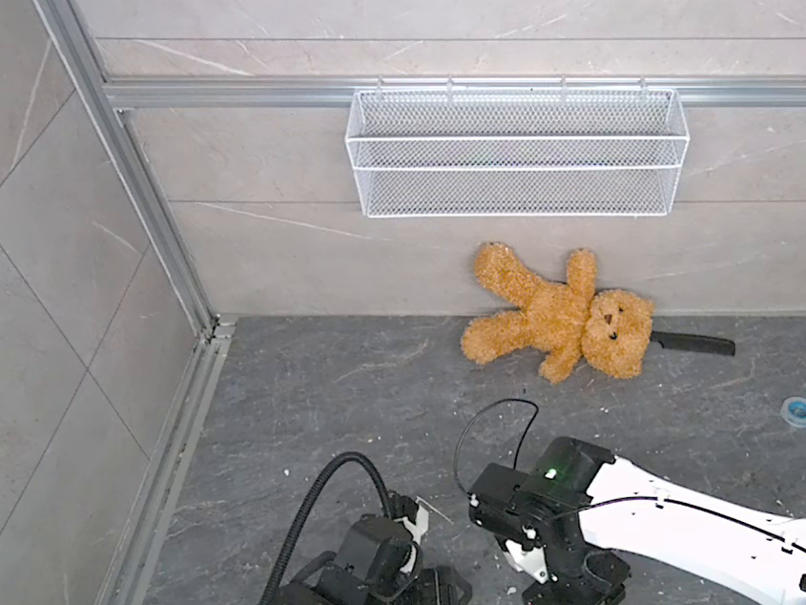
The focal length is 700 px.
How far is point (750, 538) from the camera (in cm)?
50.4
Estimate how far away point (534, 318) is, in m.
1.139
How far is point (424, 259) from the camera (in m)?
1.175
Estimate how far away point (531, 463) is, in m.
1.046
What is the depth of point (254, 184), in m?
1.060
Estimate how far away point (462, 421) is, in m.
1.097
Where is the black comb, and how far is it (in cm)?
(722, 345), 119.9 cm
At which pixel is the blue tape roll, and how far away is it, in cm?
(797, 411), 110.1 cm
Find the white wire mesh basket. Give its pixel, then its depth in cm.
(636, 156), 90.8 cm
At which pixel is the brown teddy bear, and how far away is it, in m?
(573, 325), 1.136 m
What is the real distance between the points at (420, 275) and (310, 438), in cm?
33.1
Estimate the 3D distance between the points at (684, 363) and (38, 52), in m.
1.001
